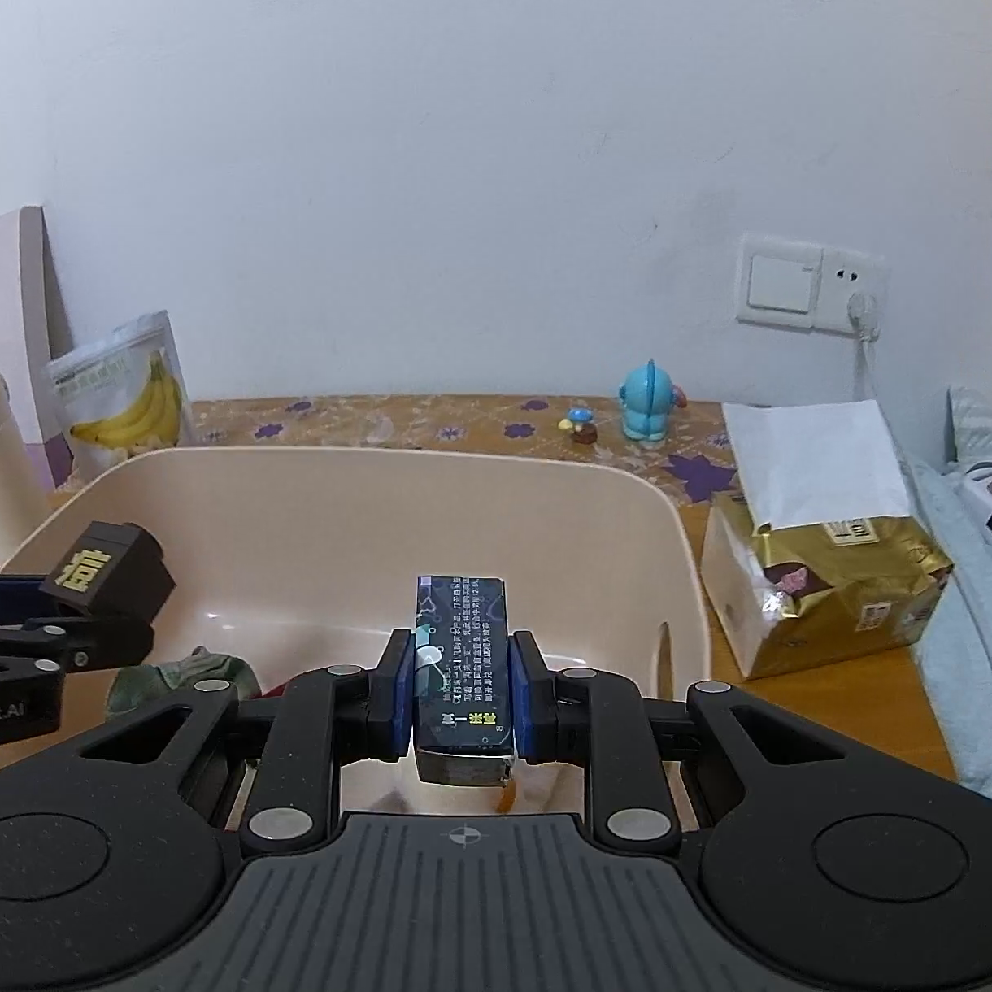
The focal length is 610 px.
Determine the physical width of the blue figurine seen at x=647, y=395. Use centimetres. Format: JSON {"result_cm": 4.9}
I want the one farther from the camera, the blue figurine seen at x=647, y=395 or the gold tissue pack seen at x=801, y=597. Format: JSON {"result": "blue figurine"}
